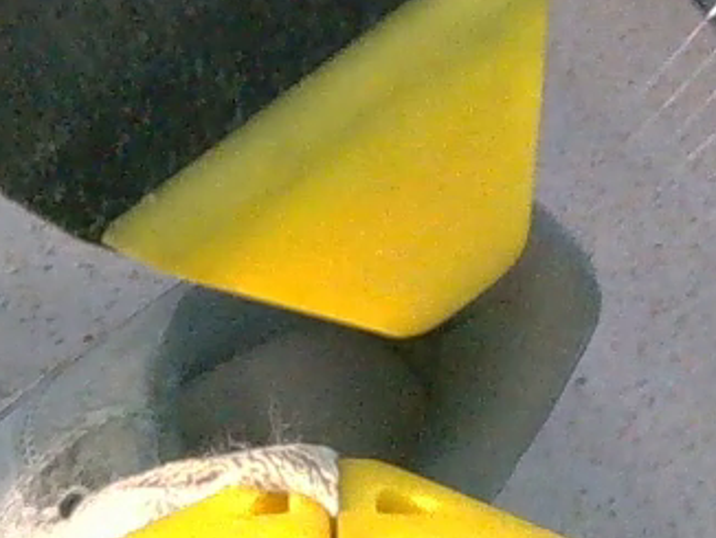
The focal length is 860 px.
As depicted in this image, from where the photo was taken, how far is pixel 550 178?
1.236 feet

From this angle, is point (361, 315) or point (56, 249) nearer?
point (361, 315)

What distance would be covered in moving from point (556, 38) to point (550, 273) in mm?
302

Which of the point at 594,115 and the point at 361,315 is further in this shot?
the point at 594,115

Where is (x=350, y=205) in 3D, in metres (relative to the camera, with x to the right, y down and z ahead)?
(-0.001, -0.005, 0.061)

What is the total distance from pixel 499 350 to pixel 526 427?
0.02 m

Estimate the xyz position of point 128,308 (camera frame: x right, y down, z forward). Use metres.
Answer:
(-0.070, 0.012, 0.262)

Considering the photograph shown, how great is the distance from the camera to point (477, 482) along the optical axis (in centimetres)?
17.3

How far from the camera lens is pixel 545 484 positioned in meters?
0.29

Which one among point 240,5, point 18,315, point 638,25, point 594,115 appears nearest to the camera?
point 240,5

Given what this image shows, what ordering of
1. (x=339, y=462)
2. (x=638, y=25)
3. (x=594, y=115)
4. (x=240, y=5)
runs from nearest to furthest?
(x=240, y=5) → (x=339, y=462) → (x=594, y=115) → (x=638, y=25)

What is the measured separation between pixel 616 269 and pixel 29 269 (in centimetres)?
23.0

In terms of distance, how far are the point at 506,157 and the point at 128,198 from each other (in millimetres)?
29

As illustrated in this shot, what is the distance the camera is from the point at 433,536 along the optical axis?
0.08 m

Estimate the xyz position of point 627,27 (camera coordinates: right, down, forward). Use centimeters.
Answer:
(15.1, -13.5, 47.6)

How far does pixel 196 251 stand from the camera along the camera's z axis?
0.06m

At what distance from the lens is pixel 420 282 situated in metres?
0.08

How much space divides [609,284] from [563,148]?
0.07 metres

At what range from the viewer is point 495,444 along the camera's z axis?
174 mm

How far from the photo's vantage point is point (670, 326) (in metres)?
0.35

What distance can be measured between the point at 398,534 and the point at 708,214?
0.37 meters

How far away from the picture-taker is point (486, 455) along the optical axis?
173 mm
